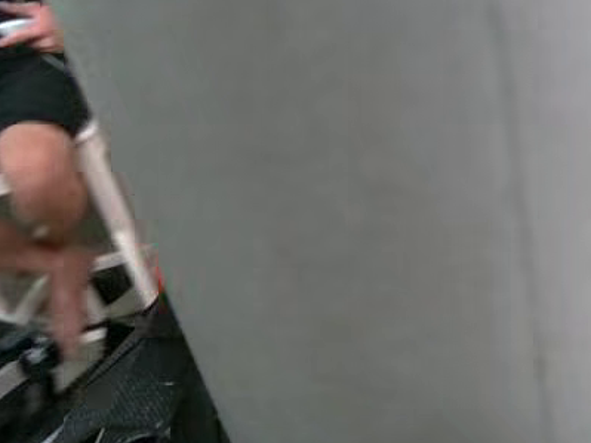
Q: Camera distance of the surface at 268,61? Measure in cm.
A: I'd estimate 4.4 cm.
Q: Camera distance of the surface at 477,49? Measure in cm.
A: I'd estimate 4.2 cm.
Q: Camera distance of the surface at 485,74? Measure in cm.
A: I'd estimate 4.2 cm.
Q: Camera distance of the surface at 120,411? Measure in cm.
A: I'd estimate 6.8 cm.
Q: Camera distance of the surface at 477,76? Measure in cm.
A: I'd estimate 4.2 cm.
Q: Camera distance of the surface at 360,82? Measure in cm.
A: I'd estimate 4.3 cm.
